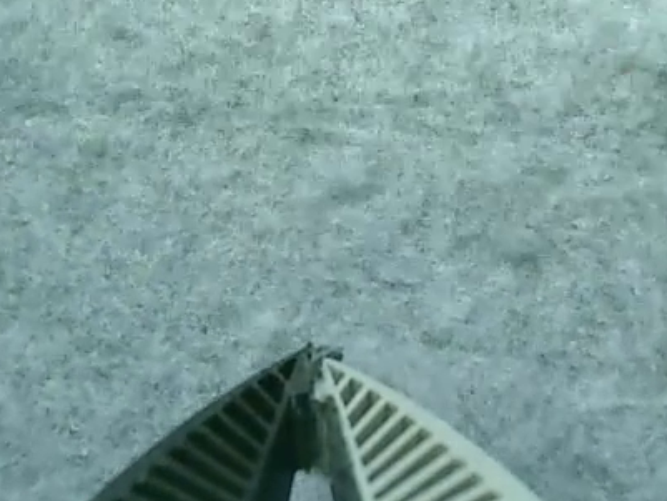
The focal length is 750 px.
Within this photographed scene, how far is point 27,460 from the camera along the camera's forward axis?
177 mm

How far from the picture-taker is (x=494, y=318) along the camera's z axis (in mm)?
171

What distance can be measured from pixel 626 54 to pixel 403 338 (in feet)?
0.285

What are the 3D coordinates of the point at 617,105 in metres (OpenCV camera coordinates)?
(0.068, -0.034, 0.178)

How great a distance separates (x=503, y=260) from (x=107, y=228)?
0.315ft

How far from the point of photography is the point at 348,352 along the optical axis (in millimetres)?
174

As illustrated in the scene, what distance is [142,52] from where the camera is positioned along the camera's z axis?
7.62 inches

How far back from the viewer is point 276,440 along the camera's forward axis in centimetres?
11.0

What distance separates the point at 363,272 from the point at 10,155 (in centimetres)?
9.4

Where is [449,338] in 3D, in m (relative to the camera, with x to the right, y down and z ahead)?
(0.027, 0.020, 0.172)

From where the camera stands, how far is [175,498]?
0.094m

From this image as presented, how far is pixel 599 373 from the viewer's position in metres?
0.167

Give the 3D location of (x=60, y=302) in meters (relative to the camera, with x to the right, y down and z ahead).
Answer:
(-0.066, 0.013, 0.184)

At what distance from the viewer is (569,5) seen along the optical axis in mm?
183

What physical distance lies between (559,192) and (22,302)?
0.132 m

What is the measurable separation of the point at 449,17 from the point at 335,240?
0.063 meters

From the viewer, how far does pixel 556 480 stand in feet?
0.536

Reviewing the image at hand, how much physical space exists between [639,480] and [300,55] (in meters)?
0.127
